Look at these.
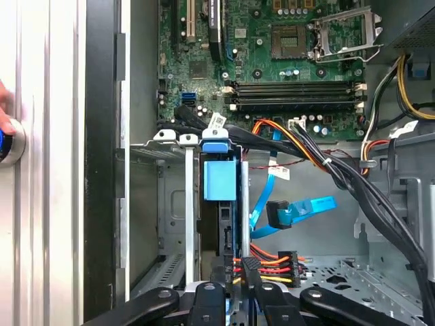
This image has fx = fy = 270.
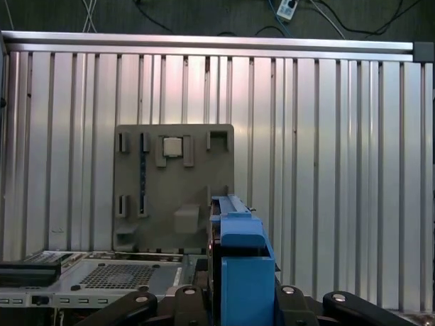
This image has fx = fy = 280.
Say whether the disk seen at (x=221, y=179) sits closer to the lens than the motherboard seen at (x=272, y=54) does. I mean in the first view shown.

Yes

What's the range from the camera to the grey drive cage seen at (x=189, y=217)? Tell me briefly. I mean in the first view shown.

The camera is 183 millimeters from the grey drive cage seen at (x=189, y=217).

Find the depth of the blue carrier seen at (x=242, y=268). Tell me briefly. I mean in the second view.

About 110 millimeters.

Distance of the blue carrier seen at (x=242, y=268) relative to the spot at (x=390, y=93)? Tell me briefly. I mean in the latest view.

Straight line: 540 millimeters.

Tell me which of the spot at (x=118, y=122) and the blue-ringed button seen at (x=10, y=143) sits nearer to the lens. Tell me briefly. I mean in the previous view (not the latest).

It looks like the spot at (x=118, y=122) is nearer.

